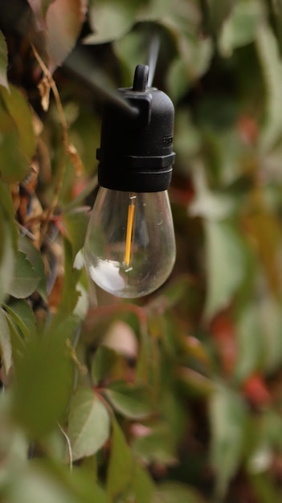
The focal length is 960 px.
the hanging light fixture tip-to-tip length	113 mm
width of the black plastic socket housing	32 mm
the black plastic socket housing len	58 mm
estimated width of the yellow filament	3 mm
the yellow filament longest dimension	30 mm
